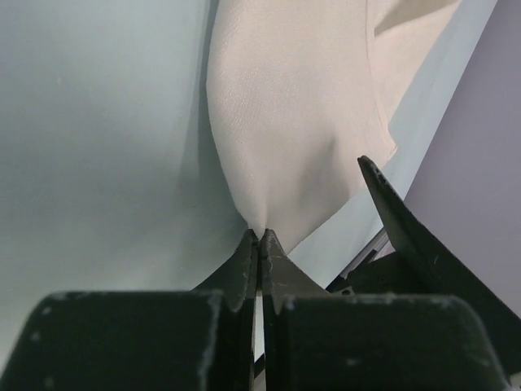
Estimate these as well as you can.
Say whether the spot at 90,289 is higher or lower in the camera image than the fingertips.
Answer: Lower.
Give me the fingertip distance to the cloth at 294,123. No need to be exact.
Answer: Approximately 67 millimeters.
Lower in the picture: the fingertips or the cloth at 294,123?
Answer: The fingertips.
